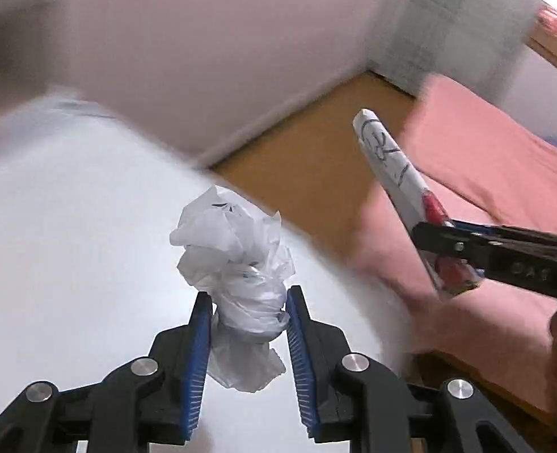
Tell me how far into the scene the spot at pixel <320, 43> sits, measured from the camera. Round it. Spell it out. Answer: One hundred forty-five centimetres
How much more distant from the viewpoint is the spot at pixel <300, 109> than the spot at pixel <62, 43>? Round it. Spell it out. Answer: One hundred thirty-two centimetres
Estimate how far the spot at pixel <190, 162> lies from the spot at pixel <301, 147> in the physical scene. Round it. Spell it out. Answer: Sixty-two centimetres
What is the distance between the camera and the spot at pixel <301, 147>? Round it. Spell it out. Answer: One hundred fifty-six centimetres
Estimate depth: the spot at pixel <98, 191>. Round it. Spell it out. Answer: Twenty-six centimetres
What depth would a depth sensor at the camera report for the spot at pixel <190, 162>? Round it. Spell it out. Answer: One hundred ten centimetres
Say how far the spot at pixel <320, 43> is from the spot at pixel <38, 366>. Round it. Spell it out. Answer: One hundred sixty-three centimetres
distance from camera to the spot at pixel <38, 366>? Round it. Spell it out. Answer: Sixteen centimetres
